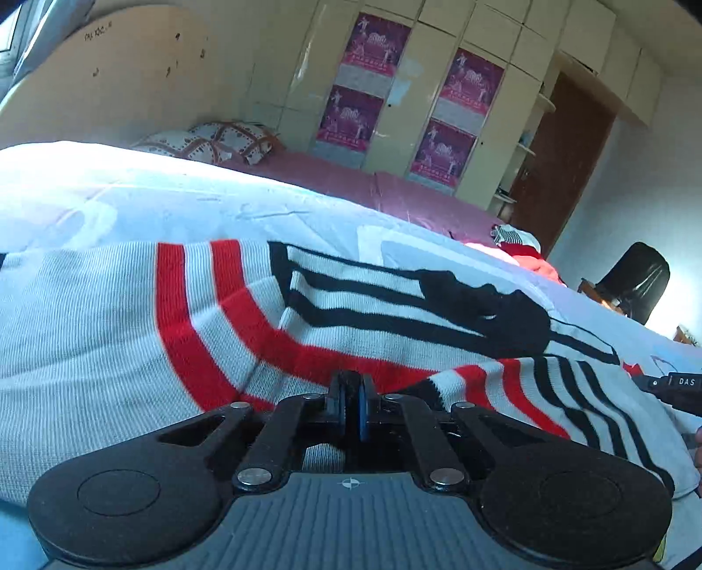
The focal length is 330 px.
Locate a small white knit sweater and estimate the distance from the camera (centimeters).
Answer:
[132,307], 13.9 centimeters

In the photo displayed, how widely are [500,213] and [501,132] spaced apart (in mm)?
998

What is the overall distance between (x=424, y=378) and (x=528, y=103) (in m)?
2.694

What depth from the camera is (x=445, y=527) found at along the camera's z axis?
0.048 m

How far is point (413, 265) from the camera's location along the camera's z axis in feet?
0.932

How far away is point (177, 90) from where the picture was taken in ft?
3.401

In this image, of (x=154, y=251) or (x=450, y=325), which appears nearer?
(x=154, y=251)

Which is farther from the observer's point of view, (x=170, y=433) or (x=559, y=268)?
(x=559, y=268)

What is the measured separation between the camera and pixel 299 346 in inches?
6.08

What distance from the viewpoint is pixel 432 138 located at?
7.077 ft

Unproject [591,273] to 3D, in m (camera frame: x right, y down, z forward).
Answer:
(2.306, -0.293, 2.554)

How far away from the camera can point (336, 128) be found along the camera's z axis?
2.129 m

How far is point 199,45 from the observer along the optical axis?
99.6 centimetres

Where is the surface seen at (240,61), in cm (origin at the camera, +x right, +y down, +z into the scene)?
(-68.7, -149.5, 153.5)

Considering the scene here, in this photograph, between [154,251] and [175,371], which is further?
[154,251]

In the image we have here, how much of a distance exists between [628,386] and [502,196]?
9.029ft

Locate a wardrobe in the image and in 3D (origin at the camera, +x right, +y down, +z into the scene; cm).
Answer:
(395,88), at (30.4, -151.6, 194.3)

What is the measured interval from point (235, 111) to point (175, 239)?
7.047 ft

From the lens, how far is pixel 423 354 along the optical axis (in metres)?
0.181
